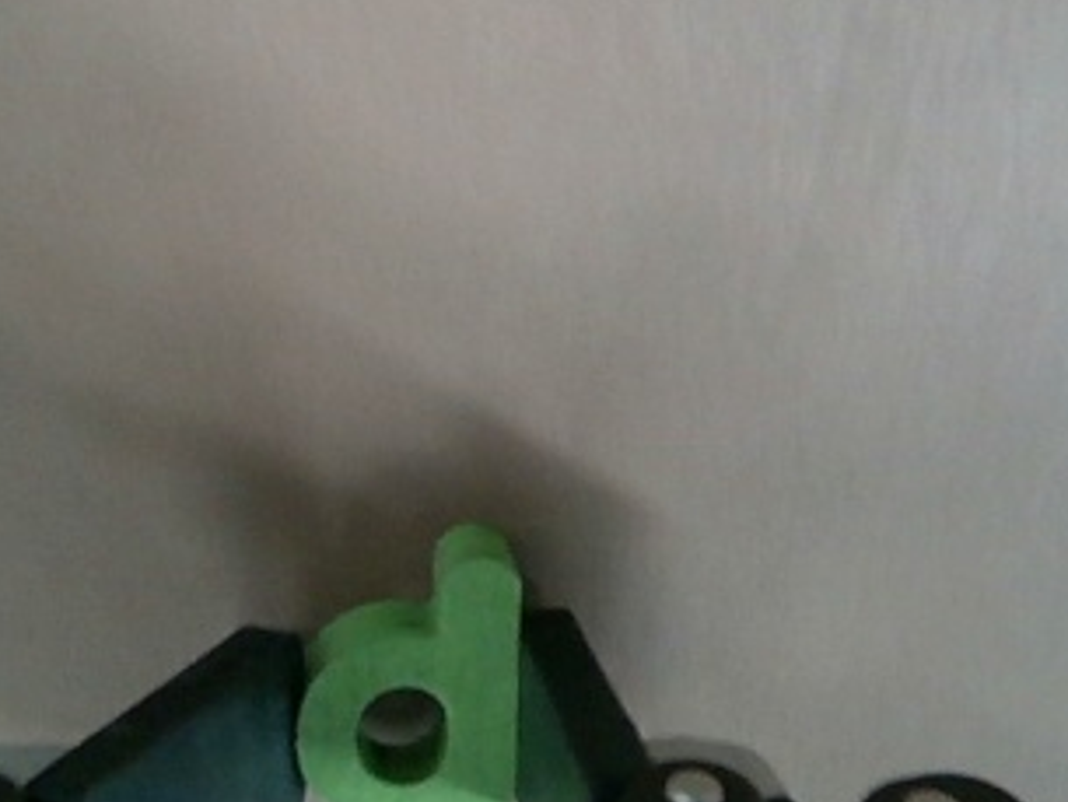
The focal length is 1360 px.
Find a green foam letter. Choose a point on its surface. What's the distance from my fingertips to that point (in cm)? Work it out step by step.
Where the fingertips would meet: pixel (402, 727), depth ≈ 16.4 cm
Green foam letter: pixel (425, 758), depth ≈ 14.9 cm
Ahead = object depth - fingertip depth = 14.9 - 16.4 = -1.5 cm
Right of the fingertips ≈ 0.4 cm
Down from the fingertips ≈ -0.3 cm
Total distance = √(ahead² + right² + down²) = √((-1.5)² + 0.4² + (-0.3)²) = 1.6 cm
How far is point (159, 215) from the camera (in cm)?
14.4
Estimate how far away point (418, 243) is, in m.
0.147
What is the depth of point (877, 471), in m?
0.157
